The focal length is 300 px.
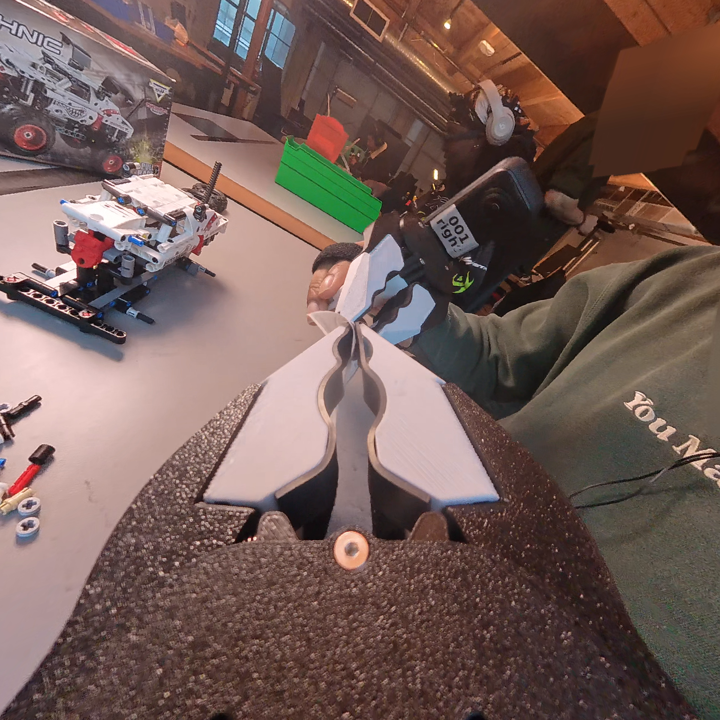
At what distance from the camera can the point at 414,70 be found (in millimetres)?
4691

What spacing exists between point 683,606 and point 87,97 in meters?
0.699

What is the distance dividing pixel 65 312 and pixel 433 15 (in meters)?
6.716

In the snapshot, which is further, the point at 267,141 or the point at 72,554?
the point at 267,141

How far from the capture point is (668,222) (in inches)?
166.05

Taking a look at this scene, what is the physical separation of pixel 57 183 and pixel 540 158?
1.811 meters

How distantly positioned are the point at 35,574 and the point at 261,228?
0.568 m

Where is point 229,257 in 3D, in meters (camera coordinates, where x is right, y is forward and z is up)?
(-0.188, 0.434, 0.147)

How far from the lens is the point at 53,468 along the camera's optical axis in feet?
0.533

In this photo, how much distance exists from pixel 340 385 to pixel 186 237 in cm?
26.1

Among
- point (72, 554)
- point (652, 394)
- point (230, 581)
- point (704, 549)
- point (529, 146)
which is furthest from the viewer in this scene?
point (529, 146)

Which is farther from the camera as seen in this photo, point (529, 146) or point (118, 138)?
point (529, 146)

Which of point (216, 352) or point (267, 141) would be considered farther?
point (267, 141)

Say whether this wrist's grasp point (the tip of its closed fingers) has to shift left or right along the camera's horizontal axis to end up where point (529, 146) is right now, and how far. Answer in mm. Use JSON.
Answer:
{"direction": "right", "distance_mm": 479}

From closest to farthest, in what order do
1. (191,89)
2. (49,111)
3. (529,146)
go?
(49,111) → (529,146) → (191,89)

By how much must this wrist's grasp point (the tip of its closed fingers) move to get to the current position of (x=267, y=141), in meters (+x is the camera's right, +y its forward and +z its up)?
(-0.390, 1.116, 0.905)

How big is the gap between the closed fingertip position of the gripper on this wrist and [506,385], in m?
0.345

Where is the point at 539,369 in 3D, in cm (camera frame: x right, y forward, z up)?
(23.5, 39.5, -1.3)

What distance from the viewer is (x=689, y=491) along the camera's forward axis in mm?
196

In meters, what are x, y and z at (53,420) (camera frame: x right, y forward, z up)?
(-0.181, 0.178, -0.036)

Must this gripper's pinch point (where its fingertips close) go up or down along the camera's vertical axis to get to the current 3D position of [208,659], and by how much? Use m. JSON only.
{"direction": "down", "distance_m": 0.055}

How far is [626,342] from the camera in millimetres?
279

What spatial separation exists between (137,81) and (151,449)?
47.0 centimetres

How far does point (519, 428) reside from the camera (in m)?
0.334

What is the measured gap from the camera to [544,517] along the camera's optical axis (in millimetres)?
61

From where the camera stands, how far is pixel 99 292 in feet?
0.823

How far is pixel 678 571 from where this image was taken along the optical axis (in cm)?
18.4
